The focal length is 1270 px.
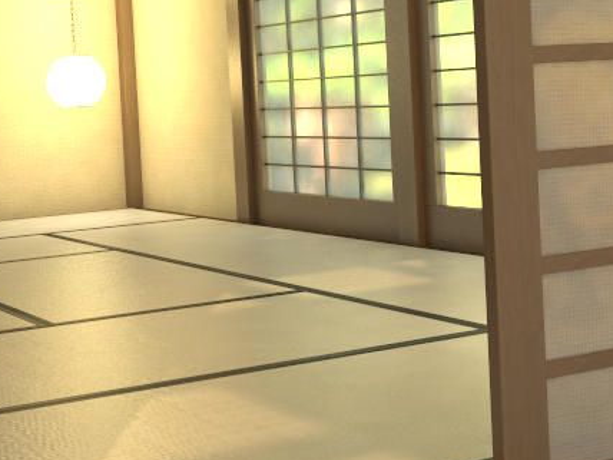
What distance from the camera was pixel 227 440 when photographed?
8.87 feet

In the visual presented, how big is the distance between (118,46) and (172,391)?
17.7ft

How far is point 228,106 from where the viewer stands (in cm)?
723

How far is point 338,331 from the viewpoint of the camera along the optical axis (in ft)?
12.6

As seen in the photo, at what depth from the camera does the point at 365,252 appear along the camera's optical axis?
558cm

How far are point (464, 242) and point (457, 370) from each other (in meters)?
2.32

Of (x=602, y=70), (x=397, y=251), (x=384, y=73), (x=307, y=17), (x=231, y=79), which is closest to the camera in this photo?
(x=602, y=70)

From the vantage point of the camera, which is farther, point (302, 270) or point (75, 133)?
point (75, 133)

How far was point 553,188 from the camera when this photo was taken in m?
2.25

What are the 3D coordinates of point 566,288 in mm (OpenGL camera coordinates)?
(446, -99, -2279)

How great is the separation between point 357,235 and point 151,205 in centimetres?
235

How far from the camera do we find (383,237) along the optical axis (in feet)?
19.9

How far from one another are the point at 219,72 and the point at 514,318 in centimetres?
525

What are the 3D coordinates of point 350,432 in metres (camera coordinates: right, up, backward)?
(0.09, -0.43, -2.75)

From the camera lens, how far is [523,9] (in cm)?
217

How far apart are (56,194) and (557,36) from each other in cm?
620

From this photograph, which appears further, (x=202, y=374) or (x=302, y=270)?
(x=302, y=270)

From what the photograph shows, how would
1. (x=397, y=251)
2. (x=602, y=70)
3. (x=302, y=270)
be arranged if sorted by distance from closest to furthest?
(x=602, y=70) → (x=302, y=270) → (x=397, y=251)

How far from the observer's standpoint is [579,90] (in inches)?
89.2

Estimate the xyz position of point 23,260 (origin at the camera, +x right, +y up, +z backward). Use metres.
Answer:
(-1.31, -0.14, -5.82)

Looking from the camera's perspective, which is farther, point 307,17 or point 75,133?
point 75,133

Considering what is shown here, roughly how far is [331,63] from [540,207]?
4189 millimetres

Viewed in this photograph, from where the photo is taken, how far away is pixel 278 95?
6796mm
